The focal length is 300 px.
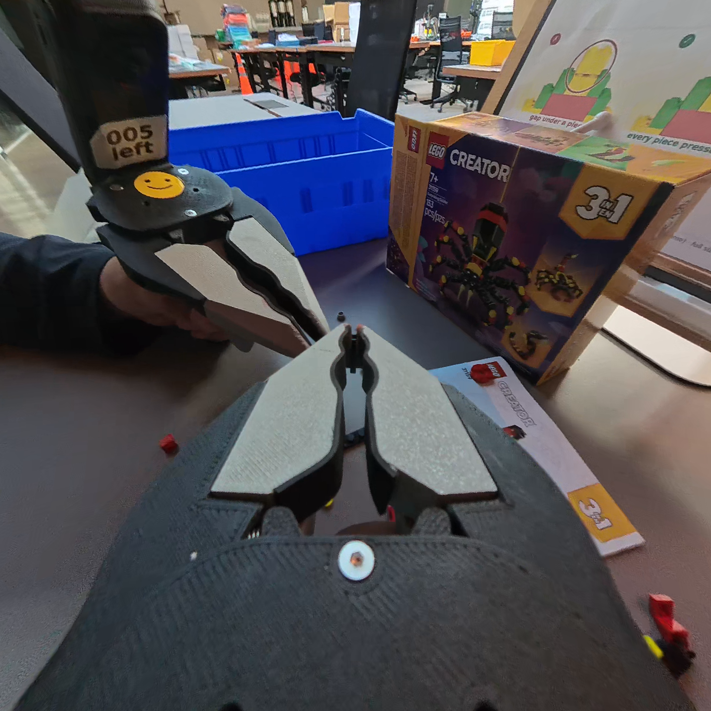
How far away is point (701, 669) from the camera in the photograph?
126 millimetres

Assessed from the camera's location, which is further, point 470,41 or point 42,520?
point 470,41

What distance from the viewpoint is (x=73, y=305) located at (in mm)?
239

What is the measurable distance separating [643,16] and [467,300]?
0.672ft

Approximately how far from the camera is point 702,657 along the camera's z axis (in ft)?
0.421

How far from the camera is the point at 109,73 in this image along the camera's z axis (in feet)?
0.430

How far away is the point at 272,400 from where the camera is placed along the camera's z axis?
0.291ft

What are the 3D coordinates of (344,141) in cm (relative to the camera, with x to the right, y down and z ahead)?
(-1.8, -33.3, 46.4)

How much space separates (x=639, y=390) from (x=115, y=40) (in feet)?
1.183

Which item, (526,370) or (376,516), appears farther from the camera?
(526,370)

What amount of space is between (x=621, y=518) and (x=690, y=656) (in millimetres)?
53

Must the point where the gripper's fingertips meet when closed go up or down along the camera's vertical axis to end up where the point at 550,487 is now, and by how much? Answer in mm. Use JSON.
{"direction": "down", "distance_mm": 43}

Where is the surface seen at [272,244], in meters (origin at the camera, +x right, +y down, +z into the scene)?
(-0.051, -0.069, 0.184)

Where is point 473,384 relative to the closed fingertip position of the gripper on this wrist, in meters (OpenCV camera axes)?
(0.089, 0.036, 0.072)

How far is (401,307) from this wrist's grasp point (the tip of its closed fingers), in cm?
15.3

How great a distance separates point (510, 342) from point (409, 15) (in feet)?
4.600

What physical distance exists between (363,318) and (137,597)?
252 mm

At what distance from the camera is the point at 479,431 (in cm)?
7.9

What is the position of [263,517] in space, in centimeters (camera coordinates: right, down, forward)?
(-1.9, 3.3, 6.1)

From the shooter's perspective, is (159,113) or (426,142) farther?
(426,142)

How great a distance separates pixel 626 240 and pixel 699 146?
11.0 centimetres

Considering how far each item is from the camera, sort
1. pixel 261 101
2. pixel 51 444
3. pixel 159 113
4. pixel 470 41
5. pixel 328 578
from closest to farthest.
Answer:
pixel 328 578 → pixel 159 113 → pixel 51 444 → pixel 261 101 → pixel 470 41

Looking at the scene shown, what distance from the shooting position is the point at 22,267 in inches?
9.07

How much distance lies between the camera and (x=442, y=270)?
259 millimetres

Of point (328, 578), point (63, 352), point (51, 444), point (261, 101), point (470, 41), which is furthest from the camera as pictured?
point (470, 41)

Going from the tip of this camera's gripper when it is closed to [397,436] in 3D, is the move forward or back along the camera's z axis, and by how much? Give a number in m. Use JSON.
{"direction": "back", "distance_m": 0.075}

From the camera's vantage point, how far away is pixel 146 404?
0.225 m
